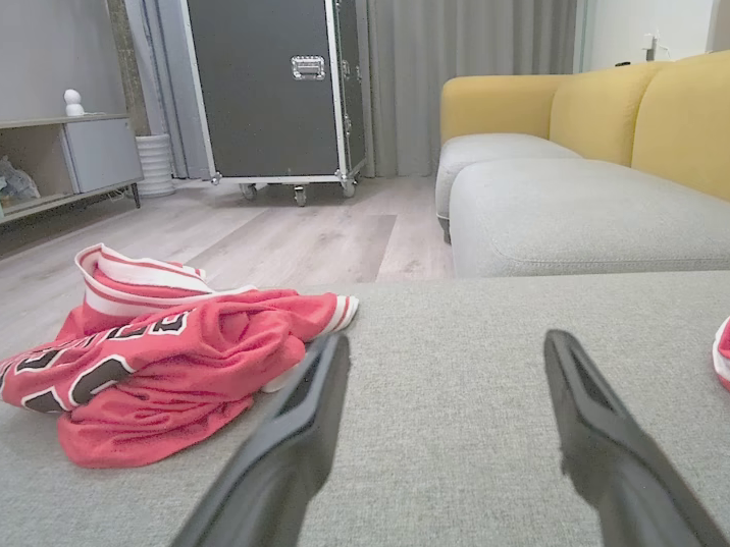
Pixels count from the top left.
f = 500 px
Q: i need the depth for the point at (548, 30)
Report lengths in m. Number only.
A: 3.50
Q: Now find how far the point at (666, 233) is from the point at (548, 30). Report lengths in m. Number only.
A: 3.36
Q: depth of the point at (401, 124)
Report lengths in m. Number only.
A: 3.81
